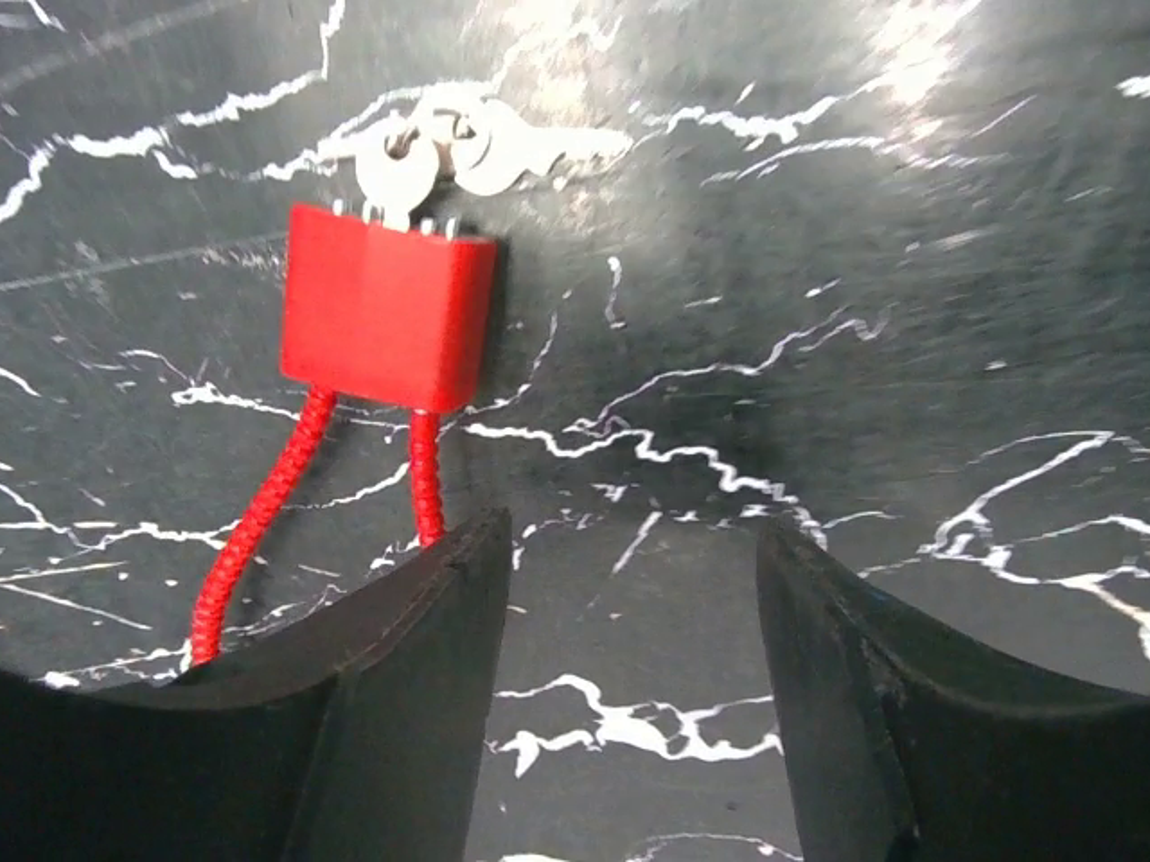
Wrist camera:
### For a two-finger grasp, how wide is the red lock in millimetres? Answer in a sentence.
I'd say 34 millimeters.

### How far off is the key at (525, 148) from the red lock at (389, 288) in millimetres? Answer in a sentence.
The distance is about 36 millimeters.

